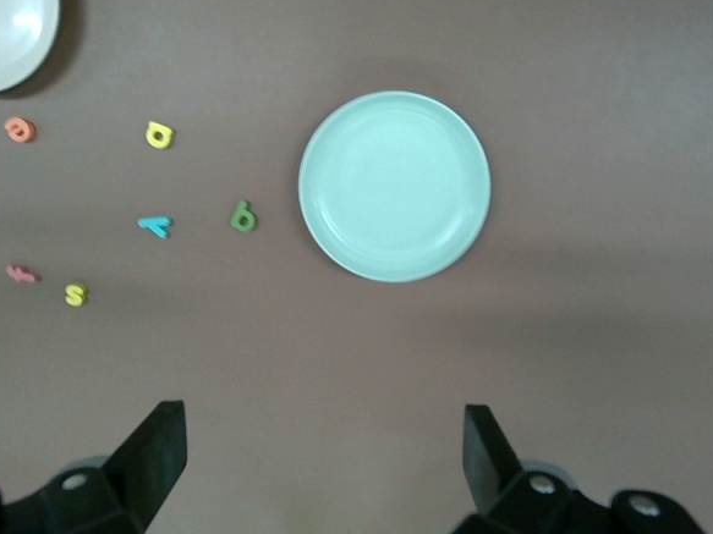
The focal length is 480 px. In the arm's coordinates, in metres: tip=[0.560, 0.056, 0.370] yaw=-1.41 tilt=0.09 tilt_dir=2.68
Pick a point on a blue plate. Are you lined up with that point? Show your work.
Blue plate: pixel (396, 176)
Spot straight below the gripper: (364, 233)
Offset right in the image ≈ 0.034 m
Offset up in the image ≈ 0.062 m
Image right, in the arm's axes = (cos(yaw), sin(yaw)) = (cos(-1.41), sin(-1.41)) = (0.160, -0.987)
Image up, in the arm's axes = (-sin(yaw), cos(yaw)) = (0.987, 0.160)
Move = offset right · image right + offset up · image up = 0.034 · (0.160, -0.987) + 0.062 · (0.987, 0.160) = (0.067, -0.024) m
Goal = tip + move = (0.560, 0.056) + (0.067, -0.024) = (0.627, 0.032) m
Distance to move = √(0.067² + (-0.024)²) = 0.071 m
Lined up (within 0.02 m)? 0.071 ≥ 0.02, so no
